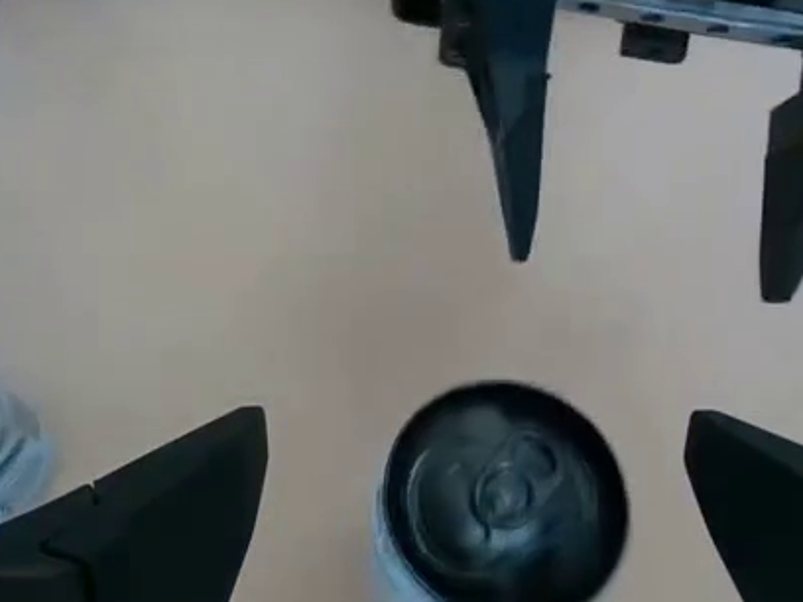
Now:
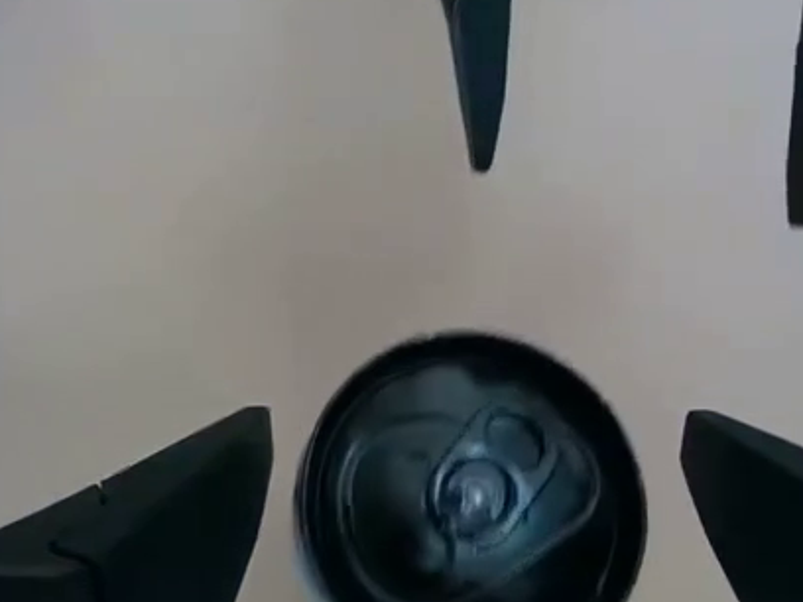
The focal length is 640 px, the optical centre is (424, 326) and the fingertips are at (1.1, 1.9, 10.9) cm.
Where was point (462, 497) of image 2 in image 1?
[495, 497]
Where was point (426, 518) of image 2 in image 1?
[469, 511]
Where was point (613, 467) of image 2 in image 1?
[605, 481]
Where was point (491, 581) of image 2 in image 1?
[516, 555]
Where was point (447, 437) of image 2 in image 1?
[485, 456]
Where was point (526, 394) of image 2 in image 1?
[543, 428]
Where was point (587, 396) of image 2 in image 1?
[587, 429]
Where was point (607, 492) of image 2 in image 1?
[601, 499]
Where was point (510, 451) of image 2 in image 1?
[530, 467]
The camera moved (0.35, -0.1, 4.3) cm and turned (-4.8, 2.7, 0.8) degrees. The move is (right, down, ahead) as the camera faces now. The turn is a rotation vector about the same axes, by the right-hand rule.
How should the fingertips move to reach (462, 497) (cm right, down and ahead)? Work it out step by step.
In image 1: (495, 497)
Lens distortion: small
With the camera's turn undone = (495, 497) rotated by (4.8, -2.7, -0.8) degrees = (466, 439)
Parallax in y = 439 − 497 = -58 px
Pixels from centre = 439 − 326 = 113 px
Depth = (focal length × move down − pixels from centre × move ahead) ÷ parallax = (640 × (-0.1) − 113 × 4.3) ÷ (-58) = (-64 − 485.9) ÷ (-58) = -549.9 ÷ (-58) = 9.5 cm
Right of the camera = (x − centre x) × depth ÷ focal length = (462 − 424) × 9.5 ÷ 640 = 0.6 cm
Down from the camera = (y − centre y) × depth ÷ focal length = (497 − 326) × 9.5 ÷ 640 = 2.5 cm
From the fingertips = (right, down, depth) − fingertips = (0.6, 2.5, 9.5) − (1.1, 1.9, 10.9) = (-0.5, 0.6, -1.4) cm
Between the fingers? yes
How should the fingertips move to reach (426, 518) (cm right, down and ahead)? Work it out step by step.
In image 1: (469, 511)
Lens distortion: small
With the camera's turn undone = (469, 511) rotated by (4.8, -2.7, -0.8) degrees = (440, 453)
Parallax in y = 453 − 518 = -65 px
Pixels from centre = 453 − 326 = 127 px
Depth = (focal length × move down − pixels from centre × move ahead) ÷ parallax = (640 × (-0.1) − 127 × 4.3) ÷ (-65) = (-64 − 546.1) ÷ (-65) = -610.1 ÷ (-65) = 9.4 cm
Right of the camera = (x − centre x) × depth ÷ focal length = (426 − 424) × 9.4 ÷ 640 = 0.0 cm
Down from the camera = (y − centre y) × depth ÷ focal length = (518 − 326) × 9.4 ÷ 640 = 2.8 cm
From the fingertips = (right, down, depth) − fingertips = (0.0, 2.8, 9.4) − (1.1, 1.9, 10.9) = (-1.1, 0.9, -1.5) cm
Between the fingers? yes
